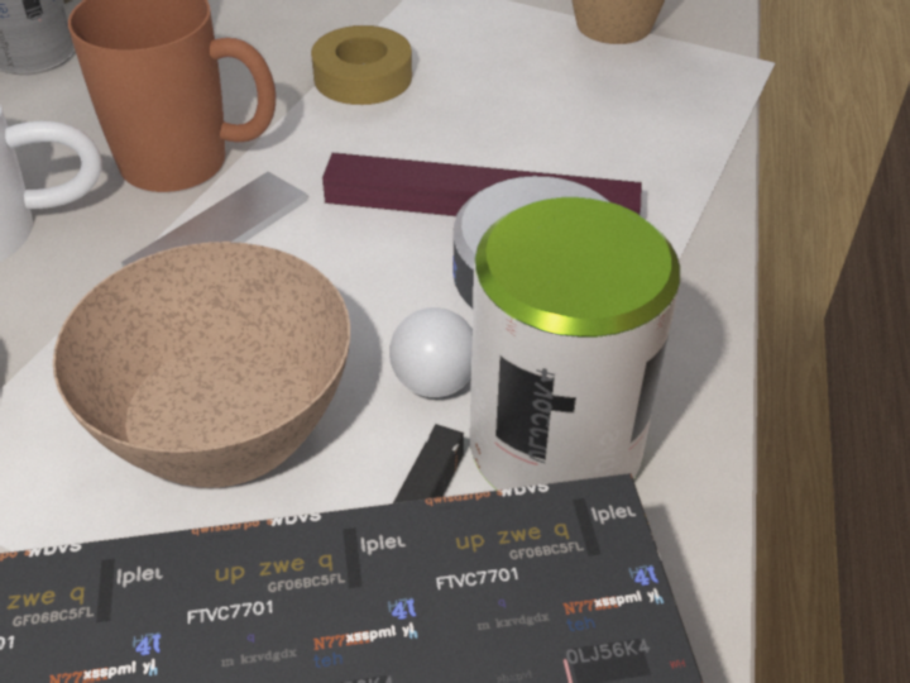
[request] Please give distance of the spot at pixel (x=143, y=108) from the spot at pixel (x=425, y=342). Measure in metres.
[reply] 0.206
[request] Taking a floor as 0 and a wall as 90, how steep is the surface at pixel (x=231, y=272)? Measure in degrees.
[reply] 72
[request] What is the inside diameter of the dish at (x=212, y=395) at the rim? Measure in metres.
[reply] 0.117
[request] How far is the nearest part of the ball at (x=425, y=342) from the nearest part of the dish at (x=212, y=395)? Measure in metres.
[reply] 0.023
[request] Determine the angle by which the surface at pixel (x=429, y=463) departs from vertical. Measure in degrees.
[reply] 90
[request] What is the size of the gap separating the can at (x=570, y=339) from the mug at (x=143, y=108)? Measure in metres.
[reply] 0.204
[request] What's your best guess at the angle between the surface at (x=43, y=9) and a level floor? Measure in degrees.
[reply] 90
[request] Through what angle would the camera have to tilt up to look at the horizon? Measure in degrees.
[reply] 46
